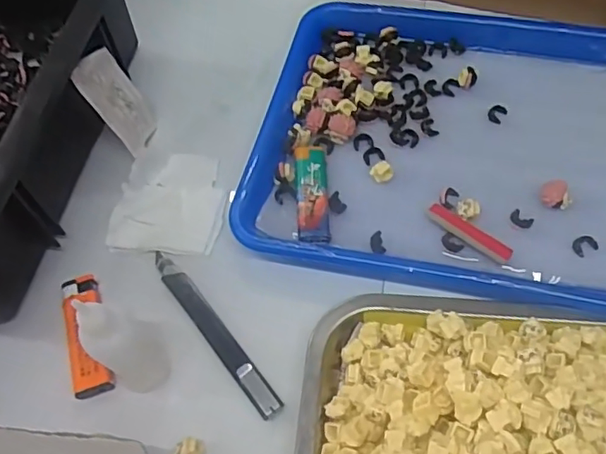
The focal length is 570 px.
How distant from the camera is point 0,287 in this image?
1.195 feet

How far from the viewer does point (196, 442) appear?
0.34m

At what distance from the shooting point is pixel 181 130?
1.530ft

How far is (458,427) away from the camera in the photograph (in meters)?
0.28

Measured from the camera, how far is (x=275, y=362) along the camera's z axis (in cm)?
36.4

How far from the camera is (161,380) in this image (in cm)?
36.0

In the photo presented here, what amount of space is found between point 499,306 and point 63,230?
0.30m

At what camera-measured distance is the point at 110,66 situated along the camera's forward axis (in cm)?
44.7

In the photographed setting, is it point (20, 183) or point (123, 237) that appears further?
point (123, 237)

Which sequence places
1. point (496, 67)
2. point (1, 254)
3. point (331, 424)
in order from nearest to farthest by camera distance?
1. point (331, 424)
2. point (1, 254)
3. point (496, 67)

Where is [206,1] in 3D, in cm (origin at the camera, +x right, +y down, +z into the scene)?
(-9.0, -21.2, 54.3)

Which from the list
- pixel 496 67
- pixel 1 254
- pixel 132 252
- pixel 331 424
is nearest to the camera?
pixel 331 424

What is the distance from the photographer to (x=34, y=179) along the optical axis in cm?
37.4

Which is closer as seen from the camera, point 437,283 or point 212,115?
point 437,283

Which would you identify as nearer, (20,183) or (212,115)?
(20,183)

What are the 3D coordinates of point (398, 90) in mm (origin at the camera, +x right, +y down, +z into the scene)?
(78, -111, 457)

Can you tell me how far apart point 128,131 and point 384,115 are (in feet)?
0.65

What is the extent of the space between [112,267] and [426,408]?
241 mm

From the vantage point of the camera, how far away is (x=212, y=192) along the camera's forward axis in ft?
1.42

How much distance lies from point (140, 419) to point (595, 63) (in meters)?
0.44

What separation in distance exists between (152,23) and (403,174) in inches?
10.87

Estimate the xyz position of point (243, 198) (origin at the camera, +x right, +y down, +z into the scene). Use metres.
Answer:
(-0.042, -0.020, 0.403)

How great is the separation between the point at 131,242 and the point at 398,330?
20.3 centimetres
